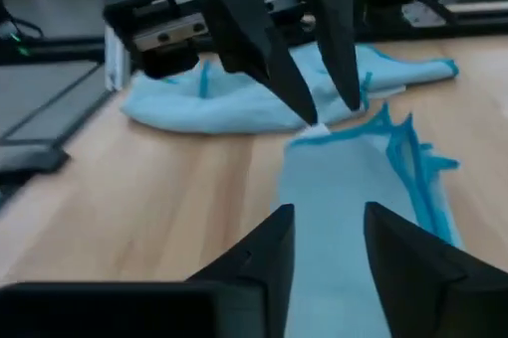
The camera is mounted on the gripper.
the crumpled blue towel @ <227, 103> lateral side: left
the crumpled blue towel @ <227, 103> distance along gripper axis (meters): 0.225
